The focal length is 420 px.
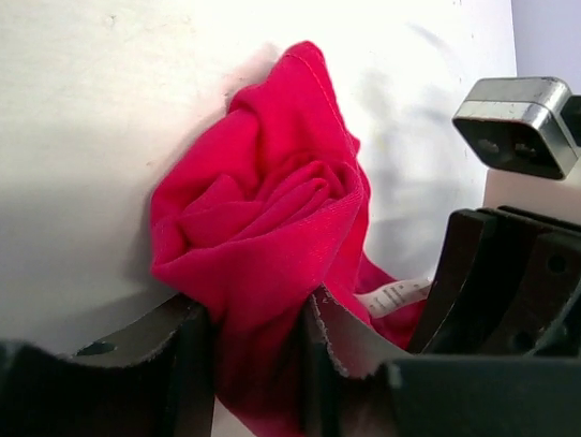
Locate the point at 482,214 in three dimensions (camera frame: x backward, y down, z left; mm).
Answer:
(-199, -2, -90)

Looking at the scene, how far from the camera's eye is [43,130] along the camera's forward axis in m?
0.113

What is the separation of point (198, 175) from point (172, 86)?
0.035m

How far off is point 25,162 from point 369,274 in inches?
6.58

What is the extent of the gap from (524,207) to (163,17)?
0.563 ft

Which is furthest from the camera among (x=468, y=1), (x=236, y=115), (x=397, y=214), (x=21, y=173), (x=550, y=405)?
(x=468, y=1)

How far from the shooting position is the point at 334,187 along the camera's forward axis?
0.146 meters

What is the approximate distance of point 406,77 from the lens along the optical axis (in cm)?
30.4

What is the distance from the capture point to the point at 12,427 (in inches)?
1.50

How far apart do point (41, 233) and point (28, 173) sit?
0.016 m

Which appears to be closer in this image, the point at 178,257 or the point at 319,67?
the point at 178,257

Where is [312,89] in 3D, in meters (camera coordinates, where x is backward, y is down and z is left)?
(-0.160, -0.049, -0.008)

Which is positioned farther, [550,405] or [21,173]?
[21,173]

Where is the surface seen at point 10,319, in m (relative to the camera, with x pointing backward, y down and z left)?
(-0.104, 0.026, 0.072)

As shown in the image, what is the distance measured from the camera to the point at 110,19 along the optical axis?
130 millimetres

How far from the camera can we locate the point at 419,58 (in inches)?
12.76

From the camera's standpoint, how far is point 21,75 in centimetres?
11.0

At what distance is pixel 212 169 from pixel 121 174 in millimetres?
29

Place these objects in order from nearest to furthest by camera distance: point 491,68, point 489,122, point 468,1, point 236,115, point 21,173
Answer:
point 21,173
point 236,115
point 489,122
point 468,1
point 491,68

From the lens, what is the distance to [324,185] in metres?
0.143

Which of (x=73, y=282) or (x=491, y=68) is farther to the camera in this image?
(x=491, y=68)

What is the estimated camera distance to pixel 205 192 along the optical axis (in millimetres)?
139
